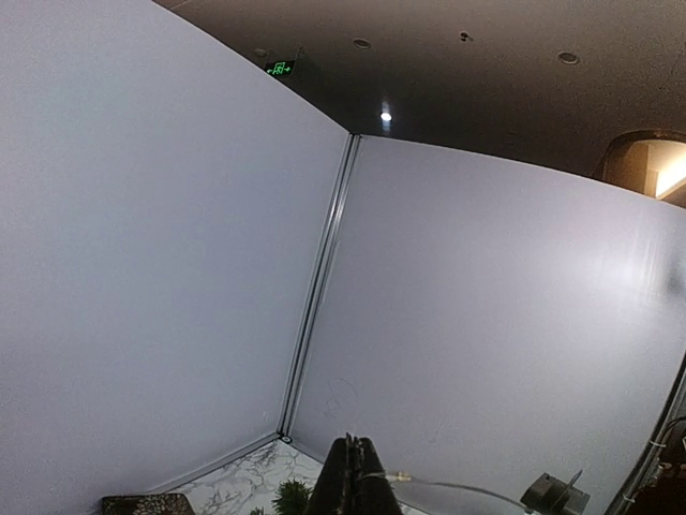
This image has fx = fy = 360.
viewer distance to pixel column 342, row 385: 101.1 cm.
estimated 3D distance, pixel column 375, row 58 to pixel column 342, row 385: 230.8 cm.
depth to pixel column 375, row 58: 236.0 cm.
pixel column 254, row 150 depth (from camera): 71.6 cm.
more distant: pixel column 124, row 260 or pixel column 121, row 90: Pixel column 124, row 260.
pixel column 506, row 108 z-depth: 241.3 cm.
depth of pixel column 611, row 214: 70.5 cm.
